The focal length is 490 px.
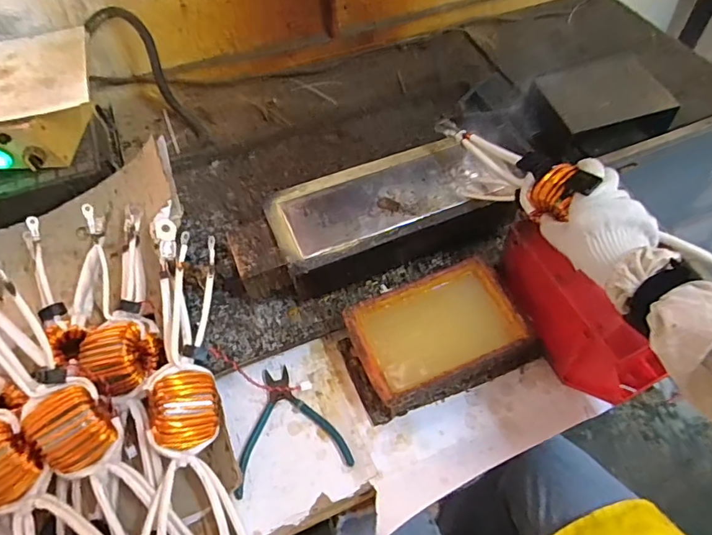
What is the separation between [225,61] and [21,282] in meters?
0.563

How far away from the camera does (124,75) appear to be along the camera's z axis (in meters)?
0.973

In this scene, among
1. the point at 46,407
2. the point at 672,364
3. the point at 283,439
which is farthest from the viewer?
the point at 283,439

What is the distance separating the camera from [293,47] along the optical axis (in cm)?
104.0

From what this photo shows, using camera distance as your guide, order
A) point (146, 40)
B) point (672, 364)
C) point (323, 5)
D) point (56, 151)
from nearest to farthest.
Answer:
point (672, 364) < point (56, 151) < point (146, 40) < point (323, 5)

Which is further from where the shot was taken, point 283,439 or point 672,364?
point 283,439

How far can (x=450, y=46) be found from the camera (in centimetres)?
108.6

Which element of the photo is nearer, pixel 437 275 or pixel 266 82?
pixel 437 275

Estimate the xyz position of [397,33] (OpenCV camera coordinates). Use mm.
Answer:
(94, -516, 1080)

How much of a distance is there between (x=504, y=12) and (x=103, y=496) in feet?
3.899

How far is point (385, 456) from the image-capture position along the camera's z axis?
56.4 cm

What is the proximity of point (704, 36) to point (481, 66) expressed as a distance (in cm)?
96.7

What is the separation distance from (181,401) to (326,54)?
806mm

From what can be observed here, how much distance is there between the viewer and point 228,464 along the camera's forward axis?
22.09 inches

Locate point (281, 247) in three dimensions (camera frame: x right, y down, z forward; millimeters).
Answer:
(-95, -26, 643)

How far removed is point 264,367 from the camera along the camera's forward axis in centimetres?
63.9

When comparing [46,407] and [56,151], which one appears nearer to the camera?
[46,407]

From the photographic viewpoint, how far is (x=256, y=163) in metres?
0.853

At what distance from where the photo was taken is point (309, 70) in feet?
3.435

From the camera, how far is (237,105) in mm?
971

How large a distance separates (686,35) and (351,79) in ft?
4.174

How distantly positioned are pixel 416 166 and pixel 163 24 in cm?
55.8

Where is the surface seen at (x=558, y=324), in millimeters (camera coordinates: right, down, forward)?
(250, 70, 582)
